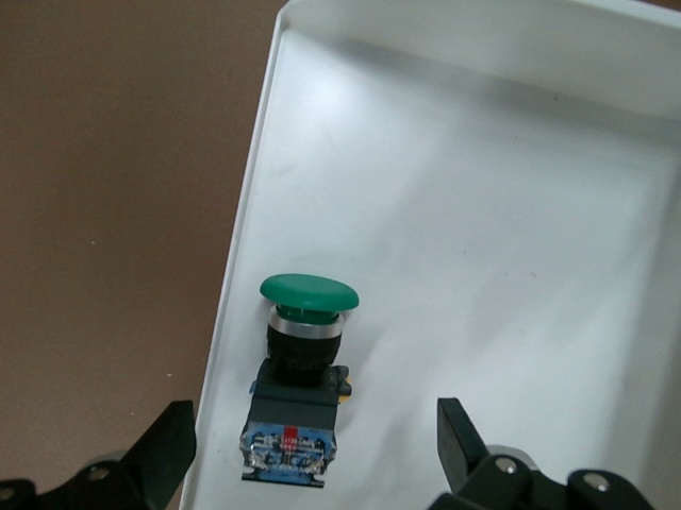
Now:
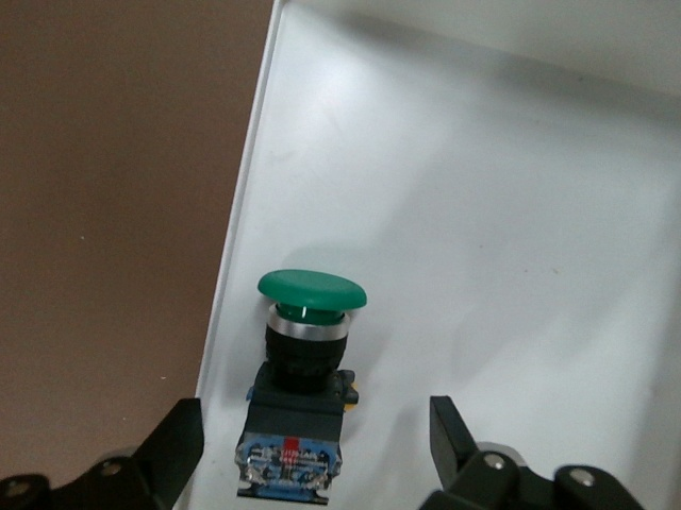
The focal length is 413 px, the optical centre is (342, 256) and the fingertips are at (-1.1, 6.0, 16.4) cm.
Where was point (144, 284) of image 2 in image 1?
[151, 286]
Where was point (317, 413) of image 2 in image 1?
[314, 404]
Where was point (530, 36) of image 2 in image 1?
[510, 61]
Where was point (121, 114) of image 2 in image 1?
[130, 125]
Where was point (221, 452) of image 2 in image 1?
[226, 440]
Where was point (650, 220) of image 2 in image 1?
[620, 226]
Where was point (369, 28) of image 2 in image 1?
[362, 52]
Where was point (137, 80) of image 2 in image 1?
[145, 93]
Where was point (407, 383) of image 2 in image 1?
[398, 376]
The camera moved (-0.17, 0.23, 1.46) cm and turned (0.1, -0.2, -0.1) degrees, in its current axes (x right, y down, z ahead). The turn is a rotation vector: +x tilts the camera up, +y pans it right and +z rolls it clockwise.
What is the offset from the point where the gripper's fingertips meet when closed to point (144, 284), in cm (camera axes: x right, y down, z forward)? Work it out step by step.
In image 1: (151, 286)
Lens distortion: small
Corrected for the turn = (151, 286) rotated by (-0.1, 0.2, 0.1) degrees = (153, 286)
Disparity in x = 153 - 144 = 9 px, too small to triangulate
Depth ≈ 24.2 cm
Right of the camera = (x - centre x) × depth / focal length = (144 - 342) × 24.2 / 413 = -11.6 cm
Down from the camera = (y - centre y) × depth / focal length = (284 - 256) × 24.2 / 413 = 1.6 cm
From the fingertips = (right, down, depth) - fingertips = (-11.6, 1.6, 24.2) - (-1.1, 6.0, 16.4) = (-10.5, -4.4, 7.8) cm
If I closed now, would that point be between the fingertips? no
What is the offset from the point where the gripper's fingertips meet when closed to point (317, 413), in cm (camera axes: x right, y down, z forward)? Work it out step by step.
In image 1: (314, 404)
Lens distortion: small
Corrected for the turn = (314, 404) rotated by (-0.1, 0.2, 0.1) degrees = (315, 405)
Disparity in y = 405 - 413 = -8 px, too small to triangulate
Depth ≈ 13.8 cm
Right of the camera = (x - centre x) × depth / focal length = (317 - 342) × 13.8 / 413 = -0.8 cm
Down from the camera = (y - centre y) × depth / focal length = (413 - 256) × 13.8 / 413 = 5.2 cm
From the fingertips = (right, down, depth) - fingertips = (-0.8, 5.2, 13.8) - (-1.1, 6.0, 16.4) = (0.3, -0.8, -2.6) cm
If I closed now, would that point be between the fingertips? maybe
